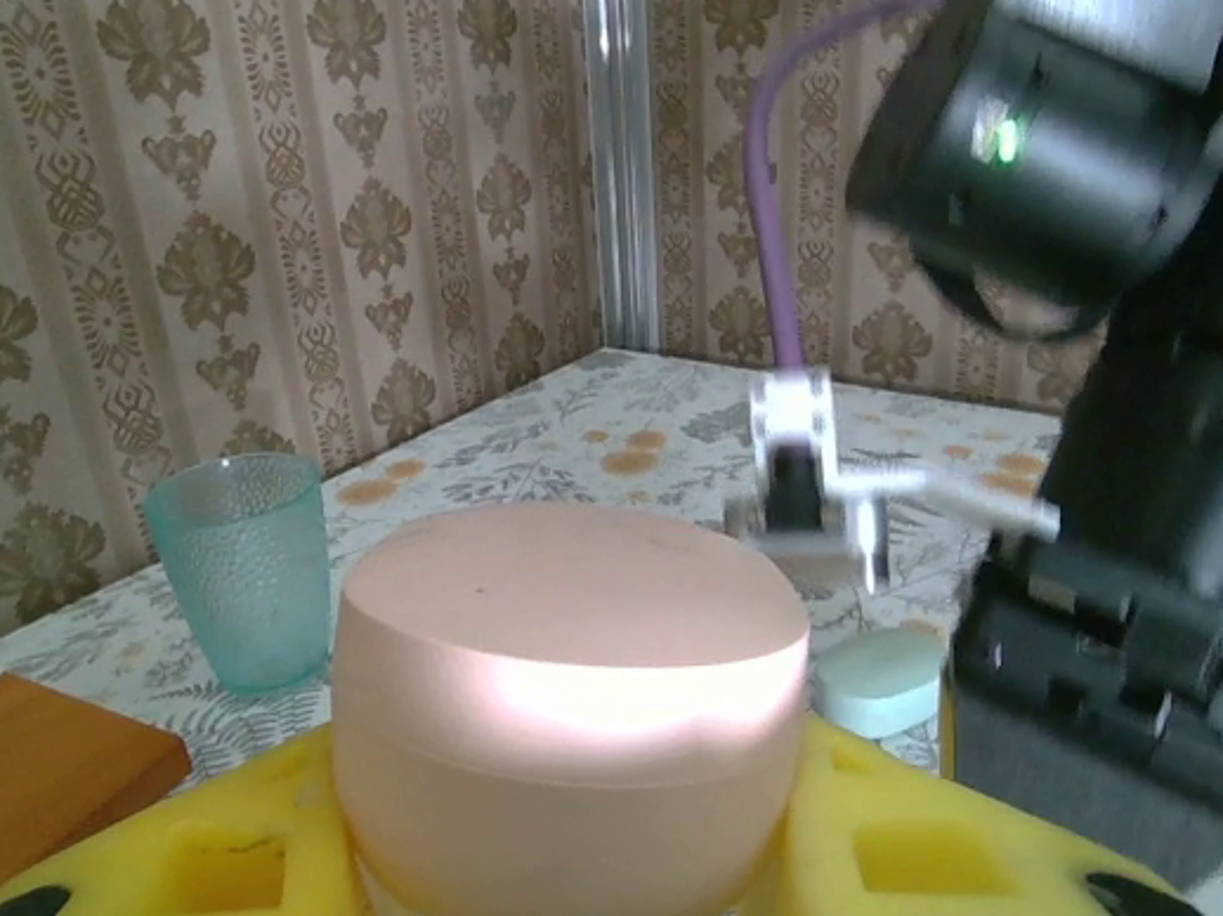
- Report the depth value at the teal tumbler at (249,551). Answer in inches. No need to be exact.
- Estimated at 15 inches.
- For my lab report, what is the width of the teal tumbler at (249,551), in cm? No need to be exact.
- The teal tumbler at (249,551): about 7 centimeters.
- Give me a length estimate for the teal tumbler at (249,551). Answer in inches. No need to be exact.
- Somewhere around 4 inches.
